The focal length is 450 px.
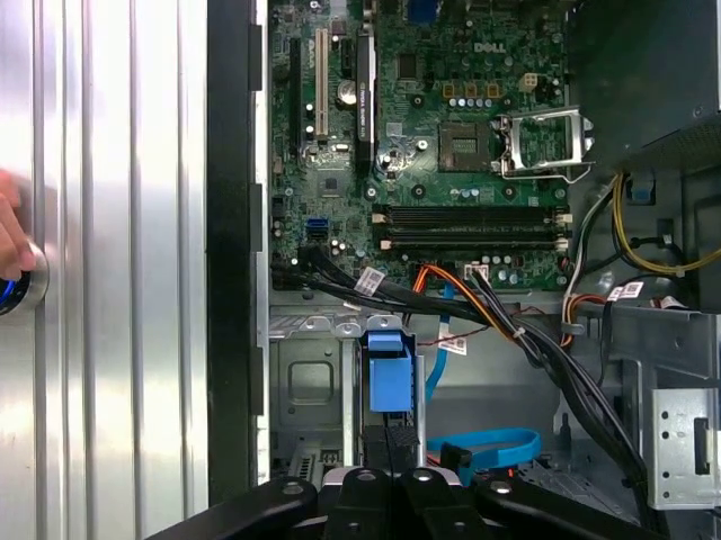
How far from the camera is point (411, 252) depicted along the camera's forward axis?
35.7 centimetres

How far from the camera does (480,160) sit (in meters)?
0.364

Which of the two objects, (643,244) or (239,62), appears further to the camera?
(643,244)

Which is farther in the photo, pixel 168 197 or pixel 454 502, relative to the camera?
pixel 168 197

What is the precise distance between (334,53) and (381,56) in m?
0.039

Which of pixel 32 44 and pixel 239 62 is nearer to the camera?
pixel 239 62

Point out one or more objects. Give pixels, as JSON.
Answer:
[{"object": "loose blue flat cable", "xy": [514, 455]}]

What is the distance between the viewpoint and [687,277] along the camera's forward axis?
36.1cm

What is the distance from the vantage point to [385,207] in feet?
1.139

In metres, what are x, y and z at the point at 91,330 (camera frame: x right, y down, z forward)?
(-0.222, 0.046, 0.371)

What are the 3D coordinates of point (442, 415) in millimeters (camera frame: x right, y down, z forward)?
(72, 120, 378)

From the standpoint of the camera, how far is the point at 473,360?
1.251 ft

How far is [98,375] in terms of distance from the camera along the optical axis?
1.217ft

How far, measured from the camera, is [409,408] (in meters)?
0.223

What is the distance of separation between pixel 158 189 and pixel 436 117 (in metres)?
0.240

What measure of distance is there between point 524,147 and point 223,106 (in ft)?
0.855

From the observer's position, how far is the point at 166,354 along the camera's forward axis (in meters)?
0.374

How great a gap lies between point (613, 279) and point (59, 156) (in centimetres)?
47.8
